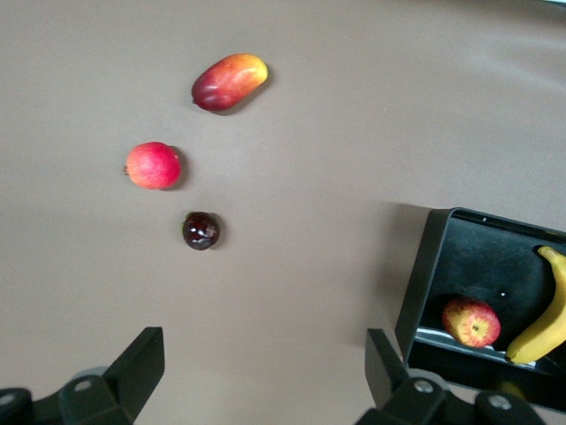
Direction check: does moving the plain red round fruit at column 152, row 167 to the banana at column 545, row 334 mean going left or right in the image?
right
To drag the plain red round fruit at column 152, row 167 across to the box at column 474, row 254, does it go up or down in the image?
down
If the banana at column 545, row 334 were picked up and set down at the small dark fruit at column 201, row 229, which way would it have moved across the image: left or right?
left
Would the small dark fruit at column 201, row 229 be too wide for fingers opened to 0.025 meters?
Yes
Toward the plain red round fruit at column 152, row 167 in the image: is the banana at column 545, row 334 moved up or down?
up
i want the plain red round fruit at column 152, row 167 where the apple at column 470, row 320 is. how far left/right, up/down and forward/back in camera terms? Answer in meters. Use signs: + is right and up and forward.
[0.471, -0.226, -0.017]
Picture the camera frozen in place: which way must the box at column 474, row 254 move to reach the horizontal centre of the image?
left
